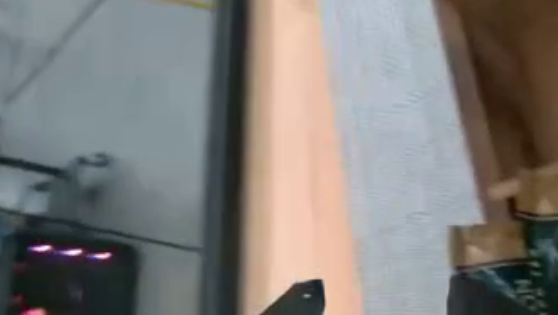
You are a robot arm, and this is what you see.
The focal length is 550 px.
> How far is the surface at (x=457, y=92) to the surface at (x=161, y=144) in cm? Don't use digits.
Two hundred twenty-nine centimetres
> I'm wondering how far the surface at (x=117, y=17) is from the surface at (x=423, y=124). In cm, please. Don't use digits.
Three hundred nineteen centimetres
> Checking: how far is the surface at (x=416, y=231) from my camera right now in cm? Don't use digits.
Twenty-three centimetres
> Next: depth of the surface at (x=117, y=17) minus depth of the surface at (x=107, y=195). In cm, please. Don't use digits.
Forty-six centimetres
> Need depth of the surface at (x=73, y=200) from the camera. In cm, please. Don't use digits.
Three hundred two centimetres
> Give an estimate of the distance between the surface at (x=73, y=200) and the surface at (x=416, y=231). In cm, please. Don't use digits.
Three hundred two centimetres
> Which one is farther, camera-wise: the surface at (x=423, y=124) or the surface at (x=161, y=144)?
The surface at (x=161, y=144)
